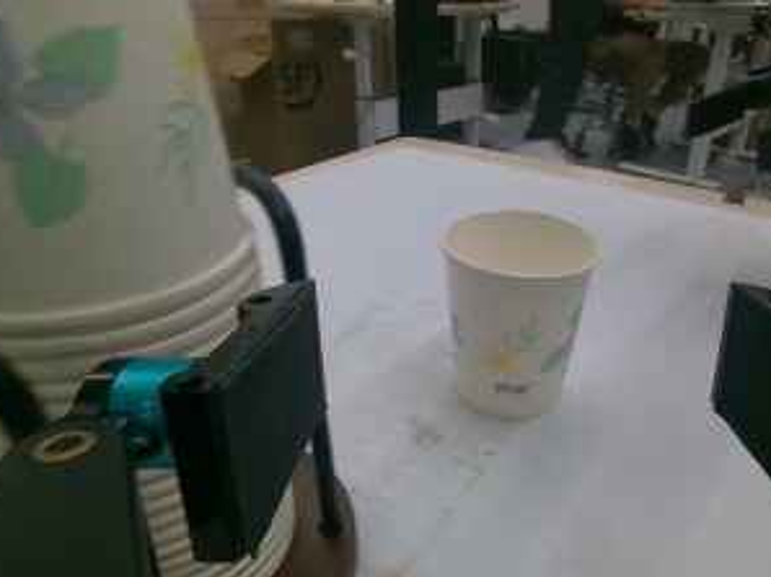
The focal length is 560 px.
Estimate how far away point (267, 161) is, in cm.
264.6
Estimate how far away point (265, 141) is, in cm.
258.7
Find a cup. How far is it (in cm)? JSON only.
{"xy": [518, 252], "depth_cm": 28.0}
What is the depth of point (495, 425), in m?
0.26
